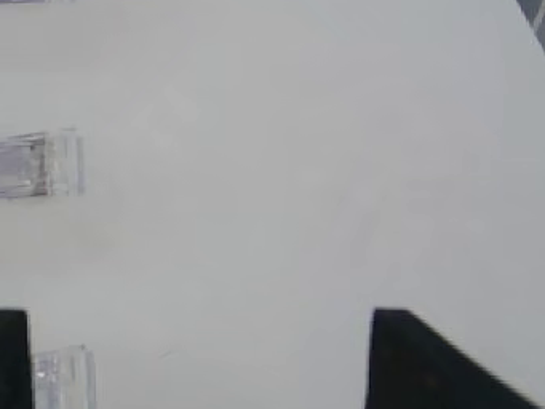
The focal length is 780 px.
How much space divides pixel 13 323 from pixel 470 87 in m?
0.39

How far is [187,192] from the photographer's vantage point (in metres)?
0.39

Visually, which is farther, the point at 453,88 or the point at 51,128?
the point at 453,88

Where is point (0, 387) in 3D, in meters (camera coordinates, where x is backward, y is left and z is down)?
(-0.101, 0.036, 0.024)

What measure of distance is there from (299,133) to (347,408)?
0.15 meters

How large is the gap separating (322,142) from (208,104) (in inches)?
2.61

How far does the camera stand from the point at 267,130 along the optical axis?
42.3 centimetres

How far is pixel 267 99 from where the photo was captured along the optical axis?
436 mm

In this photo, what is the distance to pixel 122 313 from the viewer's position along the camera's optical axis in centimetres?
35.0

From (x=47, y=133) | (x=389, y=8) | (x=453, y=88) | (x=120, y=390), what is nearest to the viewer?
(x=120, y=390)

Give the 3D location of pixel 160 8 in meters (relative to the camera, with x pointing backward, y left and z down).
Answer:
(-0.473, 0.068, -0.120)

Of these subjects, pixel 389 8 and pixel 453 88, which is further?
pixel 389 8

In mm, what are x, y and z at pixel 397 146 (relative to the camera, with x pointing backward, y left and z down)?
(-424, -66, -31)

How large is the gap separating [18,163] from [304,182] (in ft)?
0.49

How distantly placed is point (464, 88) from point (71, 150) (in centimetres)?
22.2

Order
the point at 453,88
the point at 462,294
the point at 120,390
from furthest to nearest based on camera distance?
the point at 453,88, the point at 462,294, the point at 120,390

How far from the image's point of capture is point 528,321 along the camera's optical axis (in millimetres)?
369

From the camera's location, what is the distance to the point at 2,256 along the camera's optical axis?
360 mm

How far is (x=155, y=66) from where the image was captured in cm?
44.4

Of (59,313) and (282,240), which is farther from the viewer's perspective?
(282,240)

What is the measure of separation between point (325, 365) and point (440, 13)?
250 millimetres

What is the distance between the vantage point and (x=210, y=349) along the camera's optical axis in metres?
0.34

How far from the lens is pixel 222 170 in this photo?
404 mm
